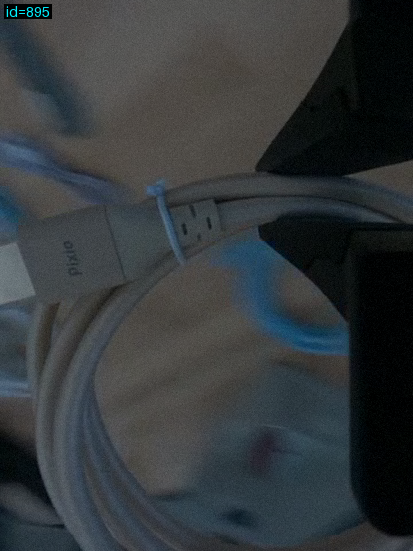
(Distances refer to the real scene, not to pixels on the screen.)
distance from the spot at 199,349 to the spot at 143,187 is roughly 18.5 centimetres
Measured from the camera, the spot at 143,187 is 30.8 centimetres away.
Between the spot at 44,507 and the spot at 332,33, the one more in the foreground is the spot at 332,33.
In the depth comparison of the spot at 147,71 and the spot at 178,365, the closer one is the spot at 147,71.
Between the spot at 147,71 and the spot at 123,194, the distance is 10.2 centimetres.
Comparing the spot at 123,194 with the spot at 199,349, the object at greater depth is the spot at 199,349.
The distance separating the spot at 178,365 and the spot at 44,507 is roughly 40.1 centimetres.
